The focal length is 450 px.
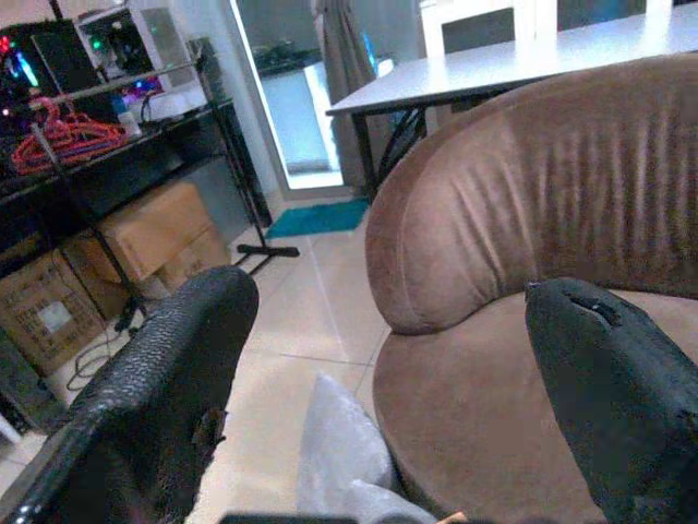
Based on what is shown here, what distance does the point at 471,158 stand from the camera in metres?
0.796

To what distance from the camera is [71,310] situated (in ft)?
5.583

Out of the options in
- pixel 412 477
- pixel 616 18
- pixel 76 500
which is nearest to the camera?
pixel 76 500

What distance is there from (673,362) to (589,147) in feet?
2.643

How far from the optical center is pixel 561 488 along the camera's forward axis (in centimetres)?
51.0

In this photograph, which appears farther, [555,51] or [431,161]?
[555,51]

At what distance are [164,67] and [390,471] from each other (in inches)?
66.82

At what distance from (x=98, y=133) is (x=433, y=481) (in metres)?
1.342

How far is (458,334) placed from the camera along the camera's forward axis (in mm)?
787

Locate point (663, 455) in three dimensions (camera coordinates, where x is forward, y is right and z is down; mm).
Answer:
(61, 43, 27)

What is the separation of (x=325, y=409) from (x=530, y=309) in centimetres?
69.3

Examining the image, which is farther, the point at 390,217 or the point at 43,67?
the point at 43,67

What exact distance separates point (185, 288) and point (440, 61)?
4.748ft

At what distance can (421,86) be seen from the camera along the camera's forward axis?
1.084 meters

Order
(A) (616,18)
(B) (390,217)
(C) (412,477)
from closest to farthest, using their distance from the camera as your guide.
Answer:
(C) (412,477)
(B) (390,217)
(A) (616,18)

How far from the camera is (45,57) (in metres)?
1.296

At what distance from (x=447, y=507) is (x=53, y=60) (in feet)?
5.159

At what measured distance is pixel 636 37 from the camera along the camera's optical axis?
999 mm

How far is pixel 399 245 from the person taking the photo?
2.470ft

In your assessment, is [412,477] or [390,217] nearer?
[412,477]

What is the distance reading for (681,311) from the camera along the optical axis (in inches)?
28.11

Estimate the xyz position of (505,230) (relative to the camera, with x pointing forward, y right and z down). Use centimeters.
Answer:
(81.3, 27.6, -5.7)

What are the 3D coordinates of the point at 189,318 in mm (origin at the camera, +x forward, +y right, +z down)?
(72, -27, 9)
